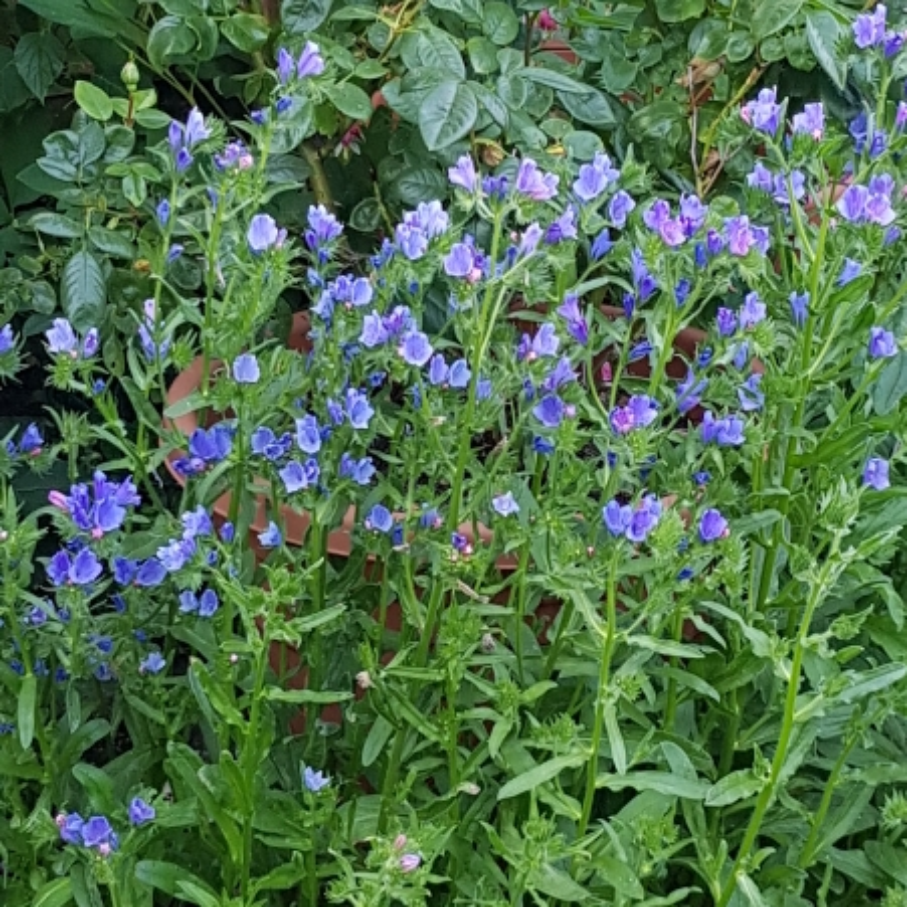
Question: in the picture how much farther away the terracotta pot at (224, 501) is than the green stem at (602, 694)
Answer: about 0.33 m

Question: Find the distance between the dark green leaf at (83, 290) and the camera.
Answer: about 1.79 m

Question: How far is the green leaf at (656, 783) from where the picture was taken?
Answer: about 1.39 m

Question: Need depth of the point at (626, 115) from the camera.
Answer: about 1.97 m

Question: What distance separates the dark green leaf at (83, 290) from the terracotta pot at (224, 501)?
Answer: about 0.23 m

